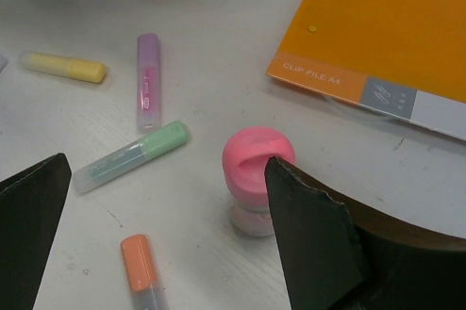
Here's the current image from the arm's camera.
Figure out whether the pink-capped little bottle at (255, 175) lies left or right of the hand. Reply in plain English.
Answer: Hmm, right.
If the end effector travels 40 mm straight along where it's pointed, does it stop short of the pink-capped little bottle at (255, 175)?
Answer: no
